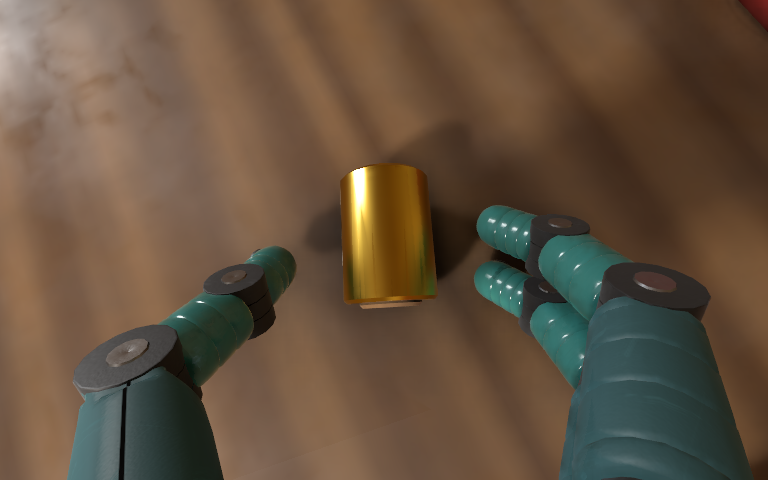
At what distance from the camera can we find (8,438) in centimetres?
13.9

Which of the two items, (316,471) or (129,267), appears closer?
(316,471)

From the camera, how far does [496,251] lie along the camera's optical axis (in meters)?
0.146

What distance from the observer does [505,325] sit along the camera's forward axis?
0.456ft

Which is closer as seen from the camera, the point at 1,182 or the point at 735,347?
the point at 735,347

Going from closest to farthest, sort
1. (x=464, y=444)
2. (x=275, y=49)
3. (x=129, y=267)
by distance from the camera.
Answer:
(x=464, y=444)
(x=129, y=267)
(x=275, y=49)

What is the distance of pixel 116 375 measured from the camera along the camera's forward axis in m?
0.069

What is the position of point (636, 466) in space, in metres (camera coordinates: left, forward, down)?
(-0.029, 0.038, 0.026)

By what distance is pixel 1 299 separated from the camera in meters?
0.151

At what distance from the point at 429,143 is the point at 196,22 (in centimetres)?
14.4

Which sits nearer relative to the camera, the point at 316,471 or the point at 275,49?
the point at 316,471

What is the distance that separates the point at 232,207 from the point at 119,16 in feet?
0.437

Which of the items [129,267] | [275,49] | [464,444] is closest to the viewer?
[464,444]

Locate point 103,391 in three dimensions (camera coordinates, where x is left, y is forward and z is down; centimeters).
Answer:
(5.6, 6.6, 3.0)

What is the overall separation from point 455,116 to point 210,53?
0.435ft

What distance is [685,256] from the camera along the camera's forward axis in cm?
14.2

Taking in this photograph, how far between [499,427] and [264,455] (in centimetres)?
9.5

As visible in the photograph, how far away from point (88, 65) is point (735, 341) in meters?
0.331

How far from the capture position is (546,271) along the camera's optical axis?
0.093 meters

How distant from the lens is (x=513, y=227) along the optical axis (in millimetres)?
107

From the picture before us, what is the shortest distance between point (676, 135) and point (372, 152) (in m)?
0.142

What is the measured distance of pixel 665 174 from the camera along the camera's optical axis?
0.490 ft

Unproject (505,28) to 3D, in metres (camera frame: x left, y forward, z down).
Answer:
(-0.062, 0.169, -0.108)
